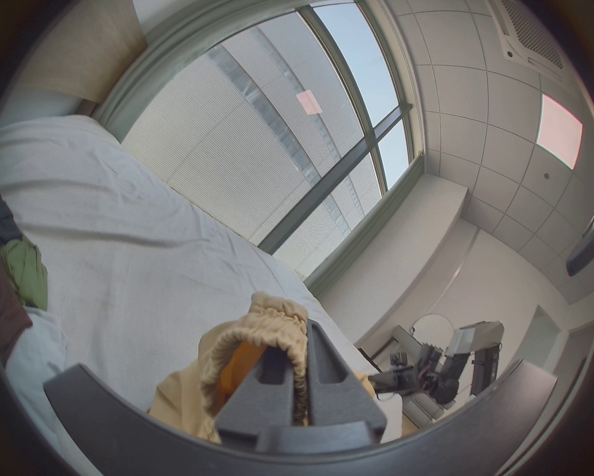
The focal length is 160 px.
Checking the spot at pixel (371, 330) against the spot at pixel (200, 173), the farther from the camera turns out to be the spot at pixel (371, 330).
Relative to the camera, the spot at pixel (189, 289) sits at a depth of 34.5 cm.
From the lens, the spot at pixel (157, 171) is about 75.6 cm away.
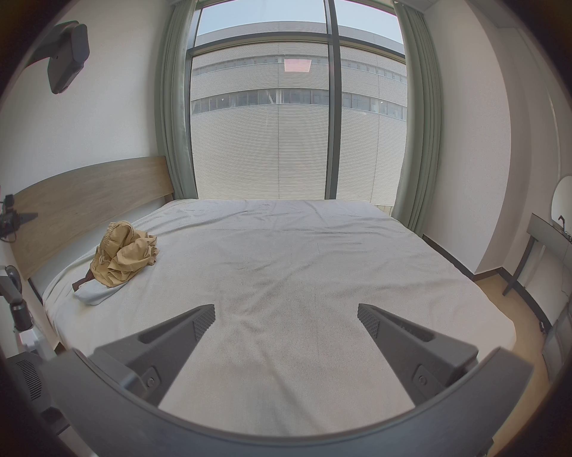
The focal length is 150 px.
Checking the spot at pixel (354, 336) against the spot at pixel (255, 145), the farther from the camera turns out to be the spot at pixel (255, 145).
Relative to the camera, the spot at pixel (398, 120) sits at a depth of 106.4 cm.
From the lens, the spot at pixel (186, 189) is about 135.7 cm away.
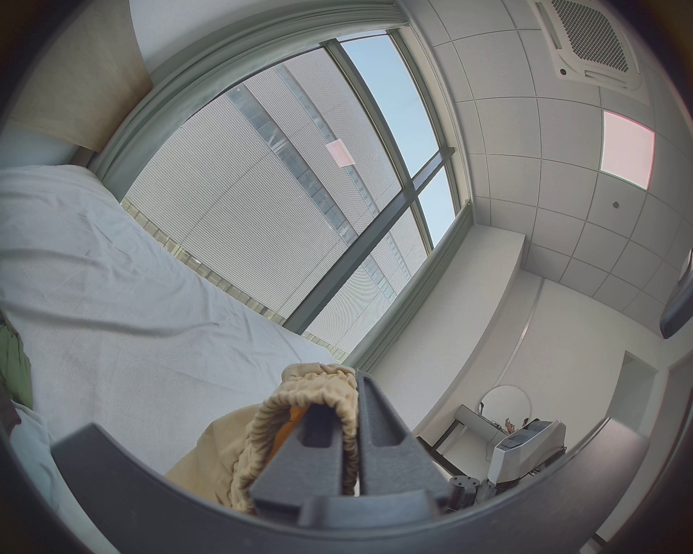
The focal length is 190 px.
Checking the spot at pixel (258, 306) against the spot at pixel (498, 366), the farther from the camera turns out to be the spot at pixel (498, 366).
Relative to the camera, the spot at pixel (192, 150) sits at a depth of 67.4 cm.
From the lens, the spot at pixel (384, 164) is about 146.2 cm away.
